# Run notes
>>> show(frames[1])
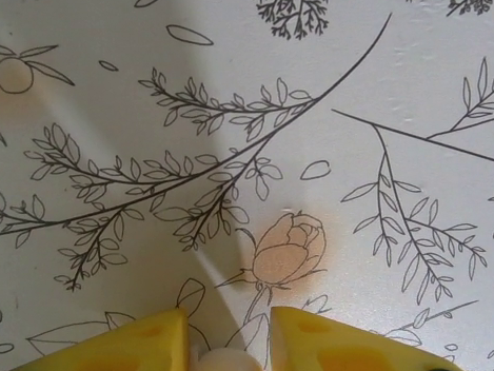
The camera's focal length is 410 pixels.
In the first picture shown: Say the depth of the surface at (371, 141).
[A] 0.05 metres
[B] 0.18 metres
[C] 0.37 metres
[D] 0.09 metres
[D]
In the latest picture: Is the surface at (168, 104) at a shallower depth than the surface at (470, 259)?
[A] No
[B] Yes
[B]
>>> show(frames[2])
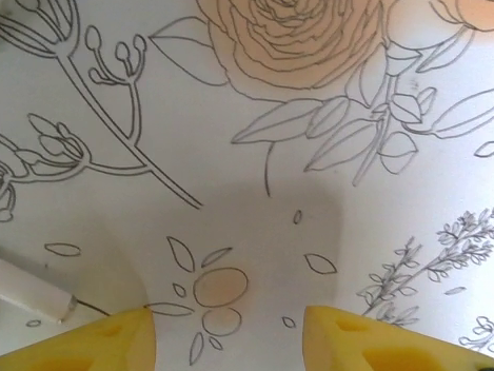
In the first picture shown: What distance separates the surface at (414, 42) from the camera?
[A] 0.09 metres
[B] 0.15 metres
[A]
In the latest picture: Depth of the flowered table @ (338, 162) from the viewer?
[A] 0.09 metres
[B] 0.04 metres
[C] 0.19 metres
[A]
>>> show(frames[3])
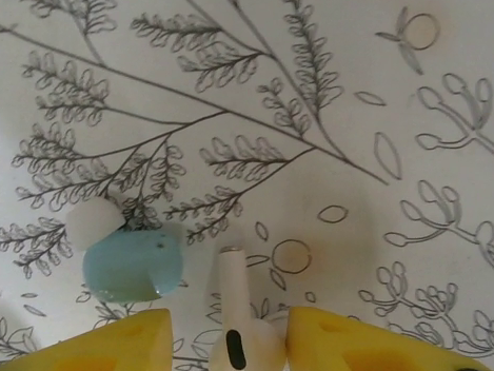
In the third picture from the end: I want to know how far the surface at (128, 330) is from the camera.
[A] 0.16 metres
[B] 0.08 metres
[B]
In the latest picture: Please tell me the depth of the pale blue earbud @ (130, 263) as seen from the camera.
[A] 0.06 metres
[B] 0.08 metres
[B]
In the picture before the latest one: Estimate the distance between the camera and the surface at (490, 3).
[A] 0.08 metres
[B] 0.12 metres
[A]
